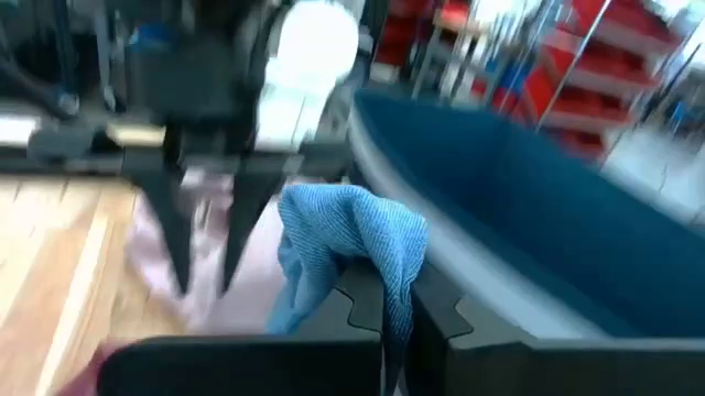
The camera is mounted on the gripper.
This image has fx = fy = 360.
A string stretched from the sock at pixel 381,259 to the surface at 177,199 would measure 0.17 m.
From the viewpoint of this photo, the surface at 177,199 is 0.21 m away.
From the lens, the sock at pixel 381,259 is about 0.09 m away.
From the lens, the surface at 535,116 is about 2.84 m away.
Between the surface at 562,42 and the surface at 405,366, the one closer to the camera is the surface at 405,366.
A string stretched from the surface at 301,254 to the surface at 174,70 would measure 0.12 m.
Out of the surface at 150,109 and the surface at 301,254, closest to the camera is the surface at 301,254.
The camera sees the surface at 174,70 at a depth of 0.17 m.
